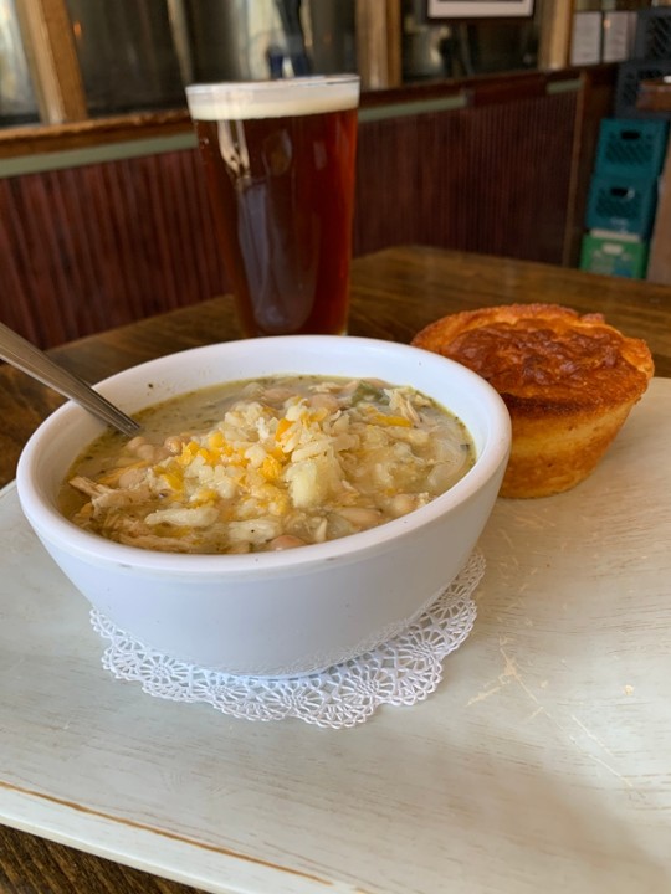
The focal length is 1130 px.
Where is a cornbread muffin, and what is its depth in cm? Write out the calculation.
Location: (549, 384)
Endpoints: (475, 312), (607, 446)
Size in the image = √((607 - 475)² + (446 - 312)²) = 188 px
Real size ≈ 8.1 cm
Distance from the camera = focal length · real size / size in the image = 1130 · 8.1 / 188 = 48.7 cm
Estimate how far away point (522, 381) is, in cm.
48.0
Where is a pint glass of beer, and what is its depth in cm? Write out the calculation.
Location: (281, 196)
Endpoints: (271, 82), (296, 330)
Size in the image = √((296 - 271)² + (330 - 82)²) = 249 px
Real size ≈ 12.3 cm
Distance from the camera = focal length · real size / size in the image = 1130 · 12.3 / 249 = 55.8 cm
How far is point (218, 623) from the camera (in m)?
0.355
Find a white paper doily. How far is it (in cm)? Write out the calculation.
Location: (318, 689)
Endpoints: (117, 678), (460, 645)
Size in the image = √((460 - 117)² + (678 - 645)²) = 345 px
Real size ≈ 11.9 cm
Distance from the camera = focal length · real size / size in the image = 1130 · 11.9 / 345 = 39.0 cm
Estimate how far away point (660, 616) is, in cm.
39.8
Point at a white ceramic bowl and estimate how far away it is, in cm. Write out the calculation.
Location: (288, 581)
Endpoints: (54, 555), (497, 488)
Size in the image = √((497 - 54)² + (555 - 488)²) = 448 px
Real size ≈ 14.5 cm
Distance from the camera = focal length · real size / size in the image = 1130 · 14.5 / 448 = 36.6 cm
